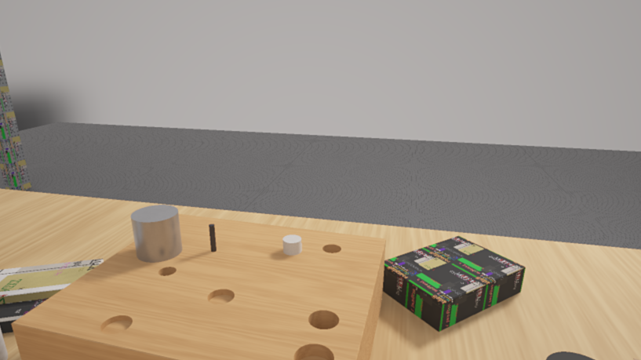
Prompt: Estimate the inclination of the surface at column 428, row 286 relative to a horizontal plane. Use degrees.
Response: 0

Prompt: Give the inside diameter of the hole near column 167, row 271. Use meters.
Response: 0.013

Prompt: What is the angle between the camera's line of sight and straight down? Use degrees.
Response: 72

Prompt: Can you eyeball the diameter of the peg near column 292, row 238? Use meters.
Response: 0.015

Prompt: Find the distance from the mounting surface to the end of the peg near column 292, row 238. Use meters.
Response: 0.011

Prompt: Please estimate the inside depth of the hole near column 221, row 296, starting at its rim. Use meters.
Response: 0.005

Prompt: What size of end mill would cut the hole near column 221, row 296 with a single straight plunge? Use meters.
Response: 0.018

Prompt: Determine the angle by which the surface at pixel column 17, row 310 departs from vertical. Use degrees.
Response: 90

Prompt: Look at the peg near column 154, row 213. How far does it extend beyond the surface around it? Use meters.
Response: 0.033

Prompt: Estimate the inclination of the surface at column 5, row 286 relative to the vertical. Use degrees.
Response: 80

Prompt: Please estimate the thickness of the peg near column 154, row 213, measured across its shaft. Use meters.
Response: 0.035

